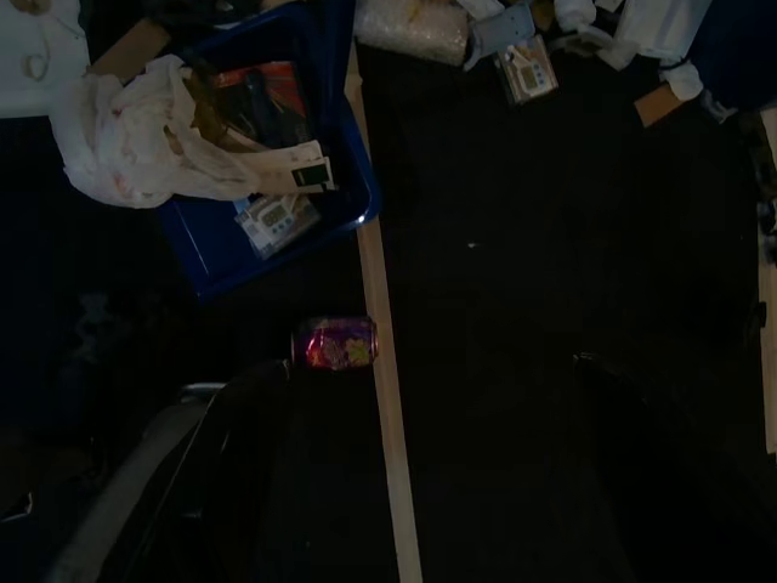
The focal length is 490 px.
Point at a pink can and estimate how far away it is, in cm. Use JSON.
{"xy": [334, 343], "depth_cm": 52.3}
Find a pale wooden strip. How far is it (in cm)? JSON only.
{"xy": [383, 400], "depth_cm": 57.8}
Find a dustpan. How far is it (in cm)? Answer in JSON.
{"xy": [206, 237], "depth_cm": 53.2}
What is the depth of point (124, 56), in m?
0.502
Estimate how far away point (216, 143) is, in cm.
45.2
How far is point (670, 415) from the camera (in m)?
0.078
